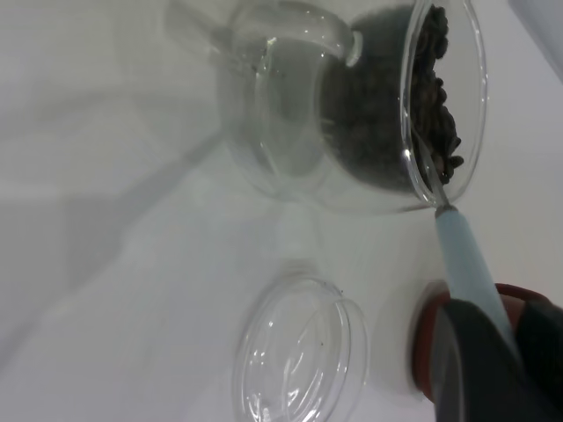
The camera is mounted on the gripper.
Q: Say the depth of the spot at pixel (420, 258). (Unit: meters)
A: Along the camera's viewing axis, the spot at pixel (420, 258) is 0.401 m out.
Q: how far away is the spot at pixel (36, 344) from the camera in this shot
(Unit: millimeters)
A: The distance between the lens and the spot at pixel (36, 344) is 173 mm.
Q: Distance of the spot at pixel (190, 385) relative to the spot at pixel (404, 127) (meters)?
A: Going straight from the spot at pixel (404, 127) to the spot at pixel (190, 385) covers 0.137 m.
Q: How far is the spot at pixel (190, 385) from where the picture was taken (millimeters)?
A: The estimated depth of the spot at pixel (190, 385) from the camera is 228 mm.
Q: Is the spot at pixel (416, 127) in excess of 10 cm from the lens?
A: Yes
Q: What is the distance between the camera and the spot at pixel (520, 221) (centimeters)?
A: The spot at pixel (520, 221) appears at a camera distance of 60.8 cm.
